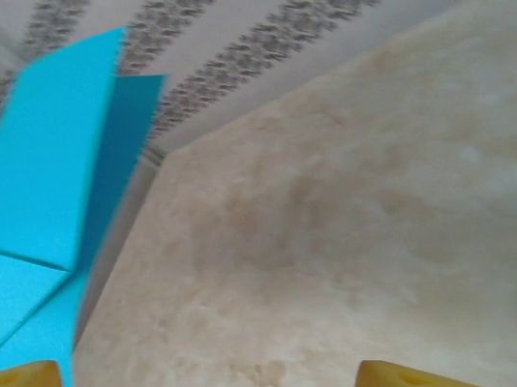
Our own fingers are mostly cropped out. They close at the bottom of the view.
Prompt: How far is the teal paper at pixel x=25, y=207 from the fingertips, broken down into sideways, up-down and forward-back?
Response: Left 7.9 cm, up 1.2 cm, forward 8.6 cm.

